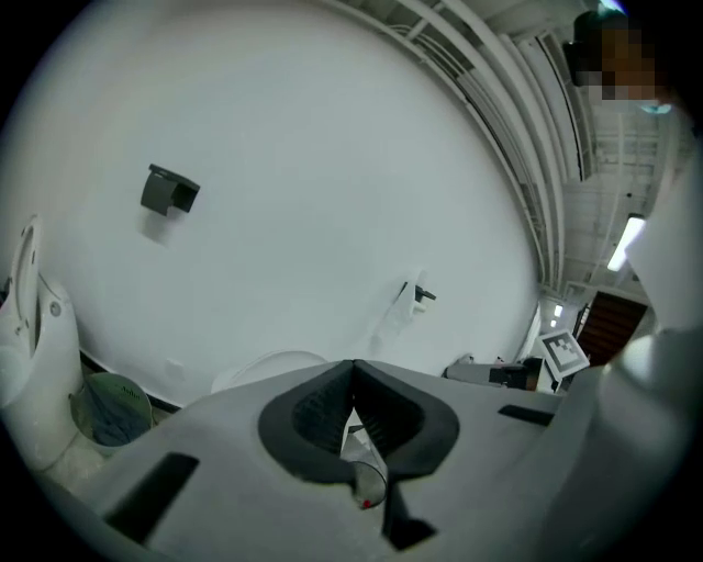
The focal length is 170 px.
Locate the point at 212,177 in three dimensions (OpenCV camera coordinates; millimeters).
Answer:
(-489, -363, 428)

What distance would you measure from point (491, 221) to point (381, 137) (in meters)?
1.128

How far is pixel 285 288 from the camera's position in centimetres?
61.9

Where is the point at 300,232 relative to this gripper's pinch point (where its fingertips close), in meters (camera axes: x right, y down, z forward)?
(-0.199, -0.233, 0.487)

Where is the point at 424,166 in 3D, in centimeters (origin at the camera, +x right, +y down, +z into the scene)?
(38.9, -60.5, 74.0)

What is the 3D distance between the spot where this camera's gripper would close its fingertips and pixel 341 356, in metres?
0.755

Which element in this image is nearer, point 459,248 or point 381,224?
point 381,224

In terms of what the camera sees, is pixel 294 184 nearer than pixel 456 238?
Yes

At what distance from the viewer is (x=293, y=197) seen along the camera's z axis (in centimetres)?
55.8

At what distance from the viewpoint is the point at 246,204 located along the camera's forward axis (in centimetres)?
50.2

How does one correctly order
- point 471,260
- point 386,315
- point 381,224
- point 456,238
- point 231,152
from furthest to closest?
point 471,260 > point 456,238 > point 386,315 > point 381,224 > point 231,152

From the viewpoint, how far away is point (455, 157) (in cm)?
81.4

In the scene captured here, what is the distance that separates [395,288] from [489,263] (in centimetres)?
102.8

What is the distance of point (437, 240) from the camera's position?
873mm

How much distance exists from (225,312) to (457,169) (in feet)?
4.782

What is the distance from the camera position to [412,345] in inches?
38.58

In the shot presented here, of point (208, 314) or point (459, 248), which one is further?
point (459, 248)

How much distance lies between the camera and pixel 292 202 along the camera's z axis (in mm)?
561

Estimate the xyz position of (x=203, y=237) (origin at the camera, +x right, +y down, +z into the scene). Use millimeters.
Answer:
(-521, -150, 465)

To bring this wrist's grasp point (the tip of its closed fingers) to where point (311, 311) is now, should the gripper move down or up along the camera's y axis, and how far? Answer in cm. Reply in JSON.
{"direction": "down", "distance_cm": 7.9}

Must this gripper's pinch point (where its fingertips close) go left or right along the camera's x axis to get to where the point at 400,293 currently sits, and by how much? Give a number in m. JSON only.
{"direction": "right", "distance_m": 0.239}

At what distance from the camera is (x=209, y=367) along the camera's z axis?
1.798 ft

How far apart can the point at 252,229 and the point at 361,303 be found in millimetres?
550

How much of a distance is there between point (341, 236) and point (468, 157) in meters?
1.118

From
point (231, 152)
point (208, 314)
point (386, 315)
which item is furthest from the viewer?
point (386, 315)

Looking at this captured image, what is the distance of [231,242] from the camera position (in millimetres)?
509

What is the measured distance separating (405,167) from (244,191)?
720mm
